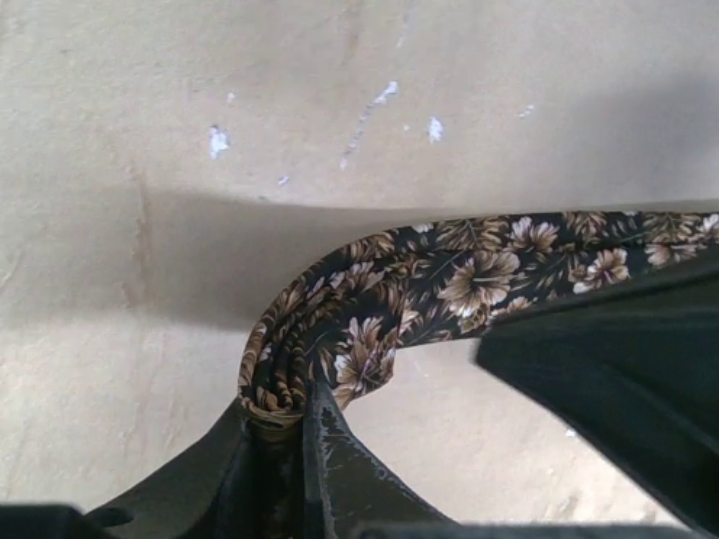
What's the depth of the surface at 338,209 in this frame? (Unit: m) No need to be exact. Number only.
0.20
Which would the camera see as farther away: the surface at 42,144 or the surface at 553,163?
surface at 553,163
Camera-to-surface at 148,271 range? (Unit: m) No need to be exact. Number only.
0.17
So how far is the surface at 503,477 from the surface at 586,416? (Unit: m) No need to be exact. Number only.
0.12
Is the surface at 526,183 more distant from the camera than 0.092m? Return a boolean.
true
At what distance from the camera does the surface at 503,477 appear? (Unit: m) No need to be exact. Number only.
0.28
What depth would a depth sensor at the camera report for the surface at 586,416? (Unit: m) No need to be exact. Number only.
0.17
